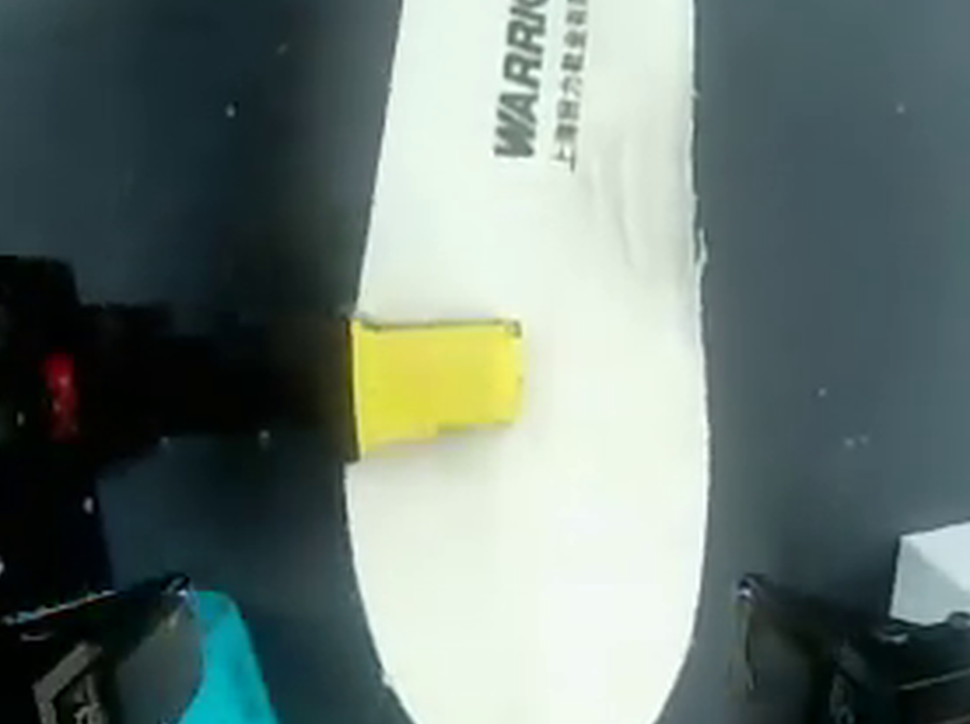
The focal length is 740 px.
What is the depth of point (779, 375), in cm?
34.7
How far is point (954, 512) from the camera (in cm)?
35.3
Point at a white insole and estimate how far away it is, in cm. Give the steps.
Position in the image: (527, 557)
Edge pixels: (362, 297), (698, 297)
Size in the image = 698 - 362 = 336 px
Physical size: about 7.4 cm
Depth = focal length * physical size / size in the image = 740 * 7.4 / 336 = 16.3 cm
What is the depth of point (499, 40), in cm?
15.4
